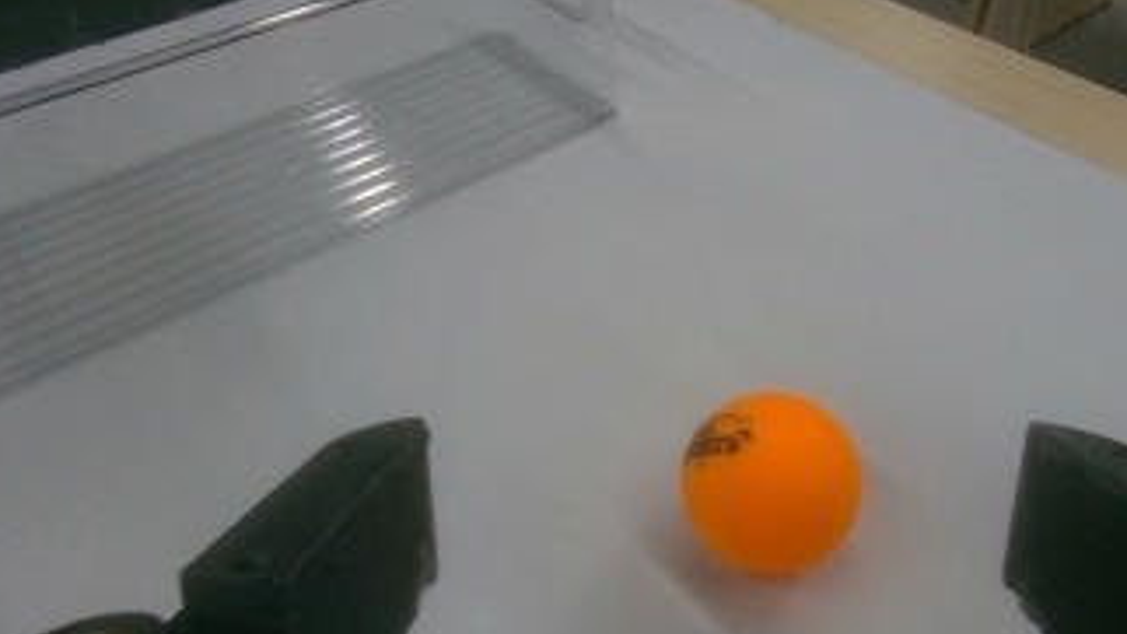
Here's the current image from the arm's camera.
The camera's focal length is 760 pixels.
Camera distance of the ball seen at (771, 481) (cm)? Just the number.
15.8
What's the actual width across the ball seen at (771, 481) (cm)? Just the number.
3.9
